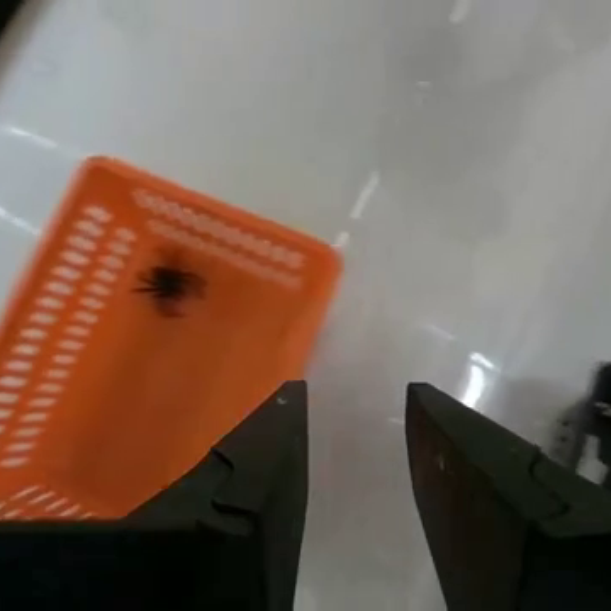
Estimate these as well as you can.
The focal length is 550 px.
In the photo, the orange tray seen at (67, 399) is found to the left of the gripper.
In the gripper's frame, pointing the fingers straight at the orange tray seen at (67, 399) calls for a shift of 4.8 in to the left and 2.7 in down.
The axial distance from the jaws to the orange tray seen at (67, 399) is 4.9 in.
